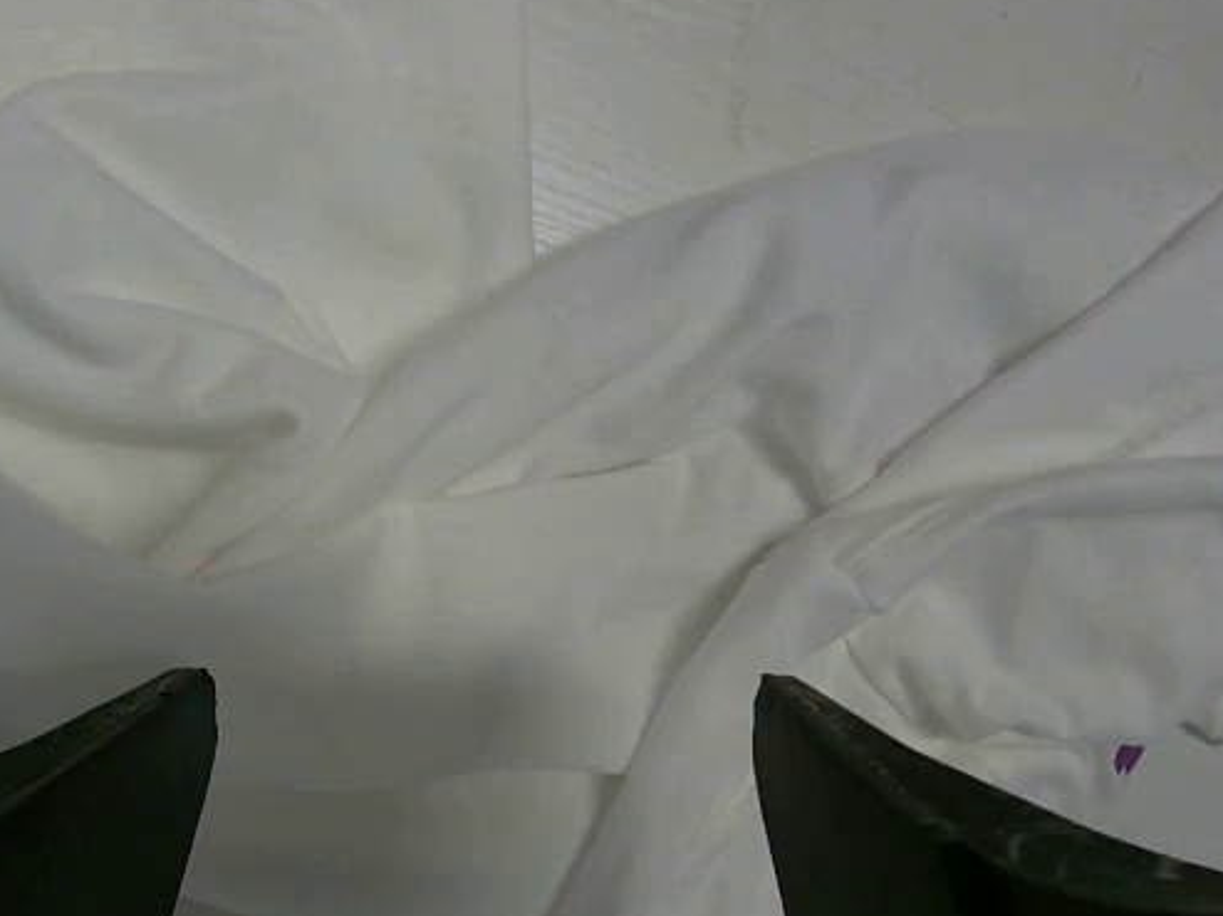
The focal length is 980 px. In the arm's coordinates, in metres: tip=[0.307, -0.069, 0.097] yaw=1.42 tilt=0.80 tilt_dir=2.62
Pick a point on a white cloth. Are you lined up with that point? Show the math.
White cloth: at (937, 429)
Going straight down, the gripper lands at: (397, 630)
Gap right in the picture ≈ 0.126 m
Gap up in the picture ≈ 0.040 m
Picture right, in the arm's axes = (cos(yaw), sin(yaw)) = (cos(1.42), sin(1.42)) = (0.150, 0.989)
Picture up, in the arm's axes = (-sin(yaw), cos(yaw)) = (-0.989, 0.150)
Move = gap right × picture right + gap up × picture up = 0.126 × (0.150, 0.989) + 0.040 × (-0.989, 0.150) = (-0.021, 0.131) m
New position = tip + move = (0.307, -0.069) + (-0.021, 0.131) = (0.286, 0.062) m
Length of the move = √((-0.021)² + 0.131²) = 0.133 m
Lined up (within 0.02 m)? 0.133 ≥ 0.02, so no
